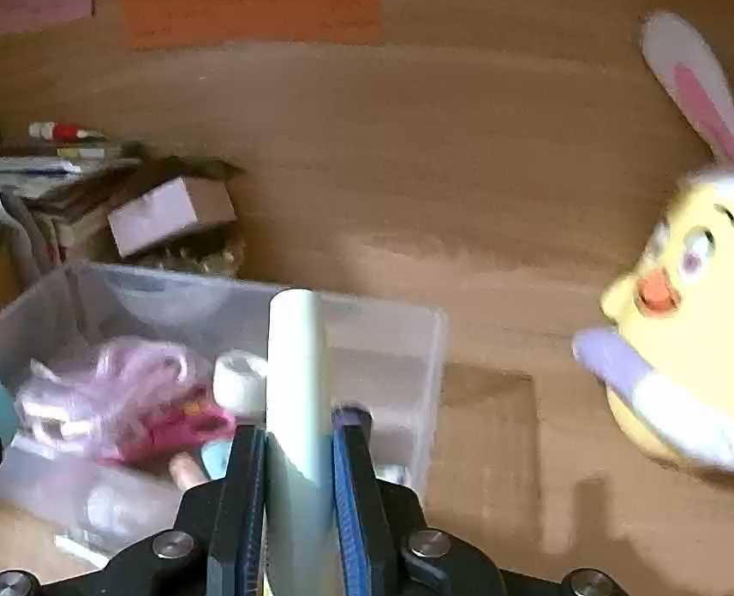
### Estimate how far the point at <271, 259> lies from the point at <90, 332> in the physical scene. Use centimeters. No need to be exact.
Close to 16 cm.

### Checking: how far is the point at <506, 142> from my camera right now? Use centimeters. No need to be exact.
Roughly 35 cm from the viewpoint.

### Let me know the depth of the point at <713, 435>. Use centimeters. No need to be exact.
Roughly 22 cm.

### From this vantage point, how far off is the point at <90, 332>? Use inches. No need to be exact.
It's 14 in away.

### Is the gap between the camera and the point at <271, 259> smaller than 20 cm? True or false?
false

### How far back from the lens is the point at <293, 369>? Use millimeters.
Its depth is about 129 mm.

